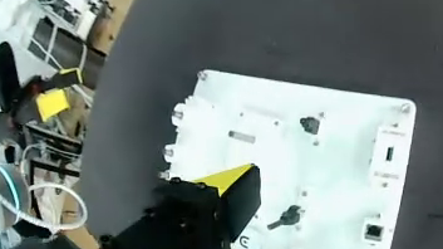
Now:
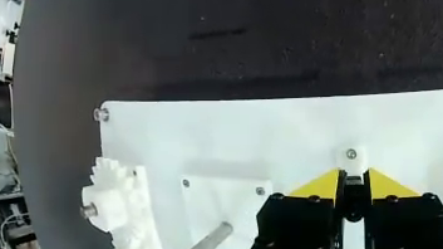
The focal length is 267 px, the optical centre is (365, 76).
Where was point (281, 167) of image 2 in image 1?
[290, 115]
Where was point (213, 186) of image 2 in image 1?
[254, 118]
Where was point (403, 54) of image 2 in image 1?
[362, 76]
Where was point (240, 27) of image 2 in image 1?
[291, 49]
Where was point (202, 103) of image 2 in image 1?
[263, 79]
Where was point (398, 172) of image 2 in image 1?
[342, 130]
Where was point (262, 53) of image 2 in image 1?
[298, 63]
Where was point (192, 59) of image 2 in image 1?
[264, 59]
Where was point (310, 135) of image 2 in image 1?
[307, 102]
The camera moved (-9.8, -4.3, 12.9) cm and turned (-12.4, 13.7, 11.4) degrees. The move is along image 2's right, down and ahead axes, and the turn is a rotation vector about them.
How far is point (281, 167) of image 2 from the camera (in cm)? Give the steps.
Same point in image 1: (290, 115)
Lens distortion: too large to triangulate
Depth ≈ 13.0 cm
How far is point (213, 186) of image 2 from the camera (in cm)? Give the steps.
Same point in image 1: (254, 118)
Lens distortion: too large to triangulate
Depth ≈ 12.2 cm
